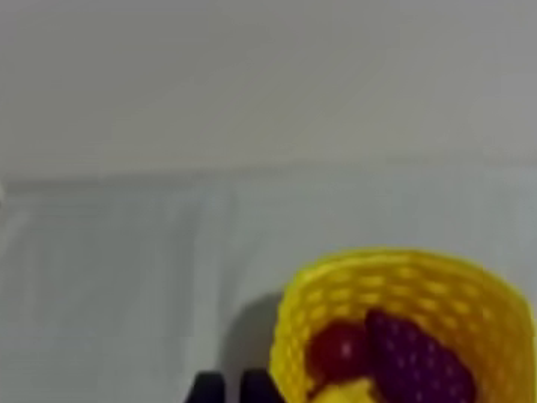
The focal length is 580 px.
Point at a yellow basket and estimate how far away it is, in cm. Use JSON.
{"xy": [430, 287], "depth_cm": 44.5}
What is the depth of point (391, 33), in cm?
48.1
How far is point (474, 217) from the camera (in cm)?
55.7
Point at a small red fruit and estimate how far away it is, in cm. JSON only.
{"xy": [339, 345], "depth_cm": 46.5}
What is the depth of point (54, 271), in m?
0.597
